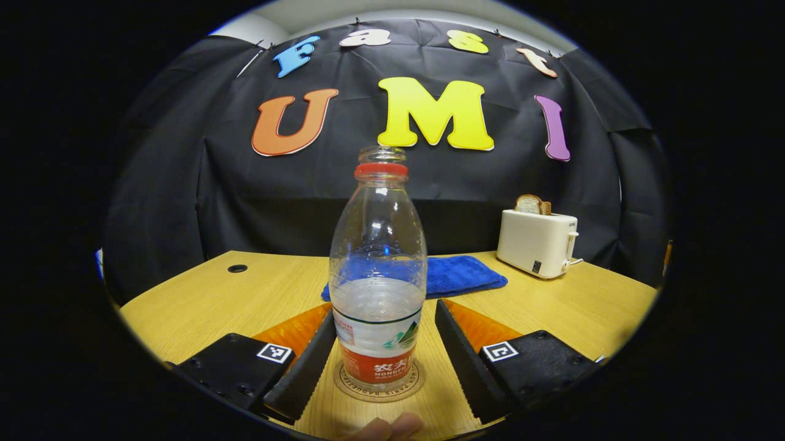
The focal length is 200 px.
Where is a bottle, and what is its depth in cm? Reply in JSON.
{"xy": [377, 250], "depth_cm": 9.5}
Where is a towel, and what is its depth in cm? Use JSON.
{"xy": [459, 274], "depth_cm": 34.0}
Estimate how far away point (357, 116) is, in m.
0.463
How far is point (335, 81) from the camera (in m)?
0.455
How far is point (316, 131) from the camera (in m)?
0.460
